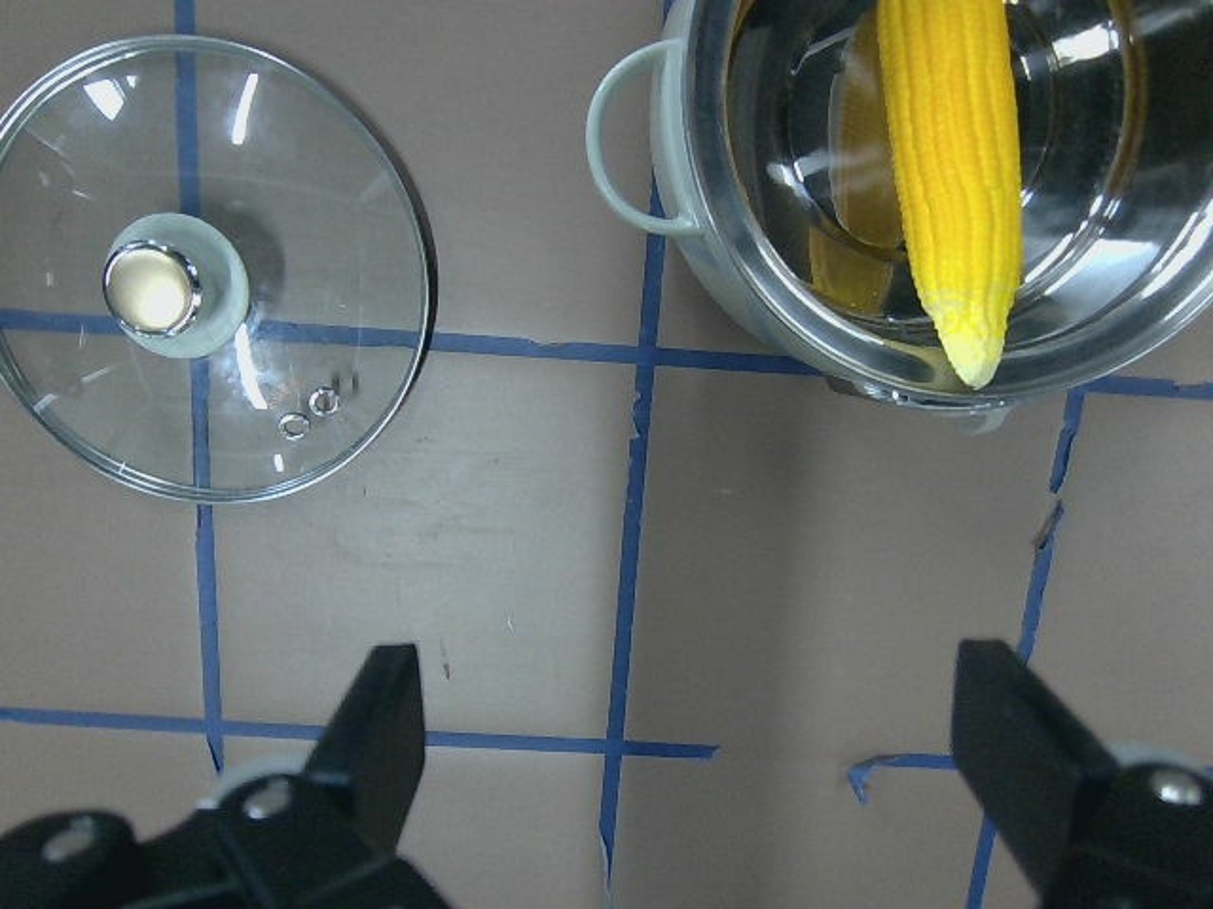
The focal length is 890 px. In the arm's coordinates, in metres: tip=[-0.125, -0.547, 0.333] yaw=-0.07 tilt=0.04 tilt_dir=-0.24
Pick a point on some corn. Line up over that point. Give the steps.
Corn: pixel (946, 152)
Where the gripper would land: (631, 395)
Offset right in the image ≈ 0.122 m
Offset up in the image ≈ 0.111 m
Image right, in the arm's axes = (cos(yaw), sin(yaw)) = (cos(-0.07), sin(-0.07)) = (0.998, -0.070)
Image up, in the arm's axes = (-sin(yaw), cos(yaw)) = (0.070, 0.998)
Move = offset right × image right + offset up × image up = 0.122 × (0.998, -0.070) + 0.111 × (0.070, 0.998) = (0.130, 0.102) m
Target = tip + move = (-0.125, -0.547) + (0.130, 0.102) = (0.005, -0.445) m
Distance to move = √(0.130² + 0.102²) = 0.165 m
Lined up before the move (within 0.02 m)? 0.165 ≥ 0.02, so no
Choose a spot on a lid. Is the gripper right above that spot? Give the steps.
Lid: pixel (211, 266)
Where the gripper would land: (631, 395)
Offset right in the image ≈ -0.200 m
Offset up in the image ≈ 0.073 m
Image right, in the arm's axes = (cos(yaw), sin(yaw)) = (cos(-0.07), sin(-0.07)) = (0.998, -0.070)
Image up, in the arm's axes = (-sin(yaw), cos(yaw)) = (0.070, 0.998)
Move = offset right × image right + offset up × image up = -0.200 × (0.998, -0.070) + 0.073 × (0.070, 0.998) = (-0.194, 0.087) m
Target = tip + move = (-0.125, -0.547) + (-0.194, 0.087) = (-0.319, -0.460) m
Distance to move = √((-0.194)² + 0.087²) = 0.213 m
Lined up (within 0.02 m)? 0.213 ≥ 0.02, so no
